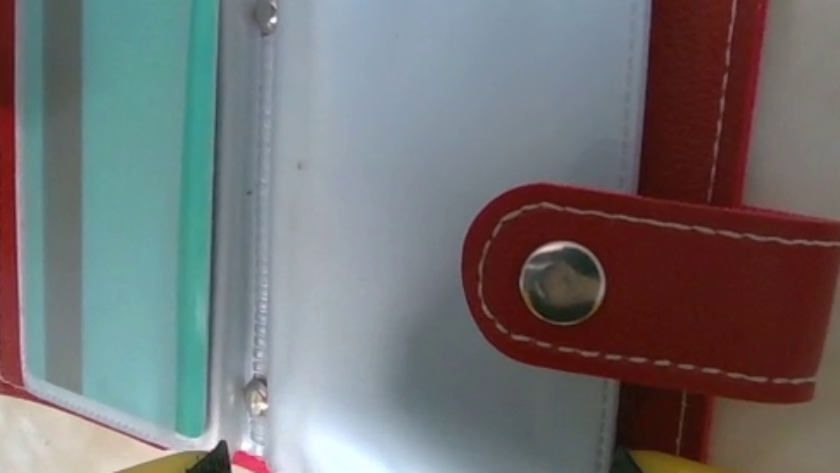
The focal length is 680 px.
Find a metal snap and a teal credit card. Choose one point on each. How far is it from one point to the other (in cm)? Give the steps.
Metal snap: at (563, 283), depth: about 8.7 cm
Teal credit card: at (121, 187), depth: about 13.1 cm
Difference in the image plane: about 7.7 cm
Depth difference = 13.1 - 8.7 = 4.4 cm
Total distance = sqrt(difference in the image plane^2 + depth difference^2) = sqrt(7.7^2 + 4.4^2) = 8.9 cm
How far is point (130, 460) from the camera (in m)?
0.16
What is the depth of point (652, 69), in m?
0.09
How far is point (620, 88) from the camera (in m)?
0.09
